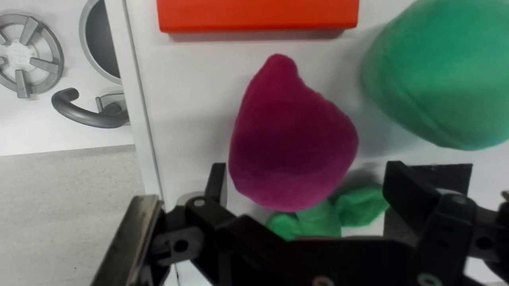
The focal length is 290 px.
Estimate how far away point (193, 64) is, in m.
0.151
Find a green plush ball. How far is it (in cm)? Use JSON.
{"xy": [435, 76], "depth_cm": 10.6}
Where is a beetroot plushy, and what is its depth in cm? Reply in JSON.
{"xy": [296, 140], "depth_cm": 12.3}
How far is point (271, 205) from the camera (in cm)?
14.1
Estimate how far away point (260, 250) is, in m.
0.082
